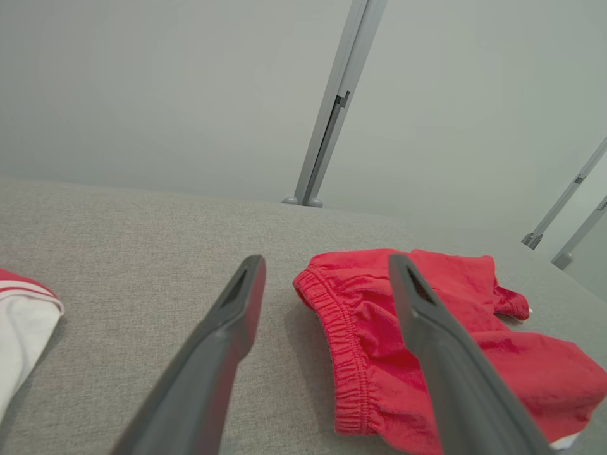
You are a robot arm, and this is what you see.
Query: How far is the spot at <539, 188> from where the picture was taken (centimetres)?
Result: ~103.3 centimetres
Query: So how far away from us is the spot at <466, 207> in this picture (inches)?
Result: ~38.6 inches
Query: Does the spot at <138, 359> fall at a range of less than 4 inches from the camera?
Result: no
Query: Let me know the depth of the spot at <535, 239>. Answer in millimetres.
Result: ~1161 millimetres
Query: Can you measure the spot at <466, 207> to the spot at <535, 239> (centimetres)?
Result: ~45.1 centimetres
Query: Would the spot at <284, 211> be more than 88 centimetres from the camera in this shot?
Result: no
